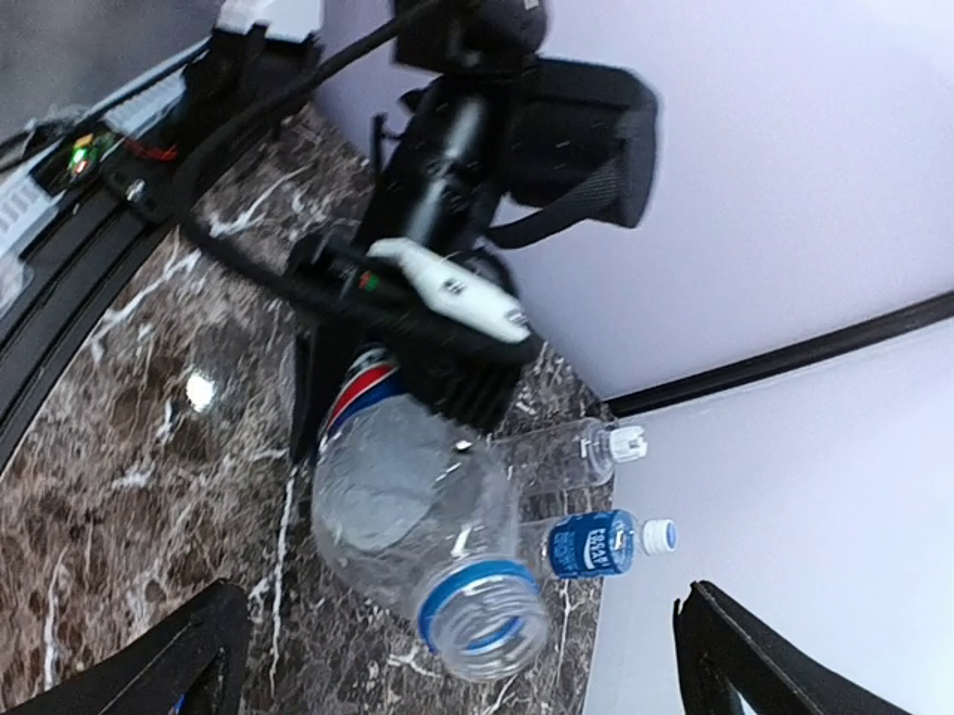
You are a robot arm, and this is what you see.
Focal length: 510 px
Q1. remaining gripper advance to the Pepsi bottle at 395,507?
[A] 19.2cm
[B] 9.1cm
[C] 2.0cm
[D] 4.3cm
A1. [D]

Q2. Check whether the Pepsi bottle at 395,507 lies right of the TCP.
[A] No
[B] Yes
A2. [A]

